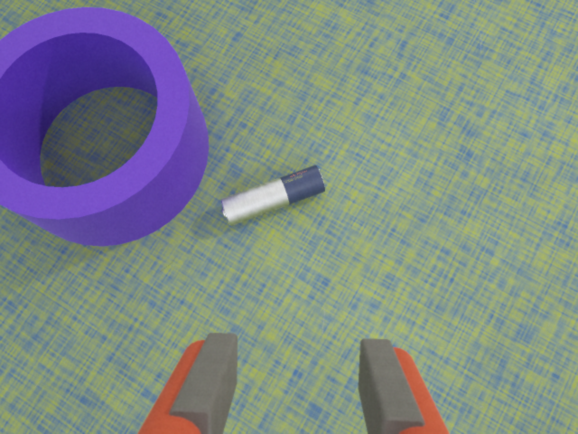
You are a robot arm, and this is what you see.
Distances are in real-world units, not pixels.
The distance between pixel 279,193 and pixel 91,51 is 12 centimetres.
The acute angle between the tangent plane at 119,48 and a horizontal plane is 90°.
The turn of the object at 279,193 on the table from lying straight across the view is 20°.
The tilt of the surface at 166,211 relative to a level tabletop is 90°.
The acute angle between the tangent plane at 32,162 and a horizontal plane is 90°.
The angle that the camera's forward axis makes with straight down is 17°.
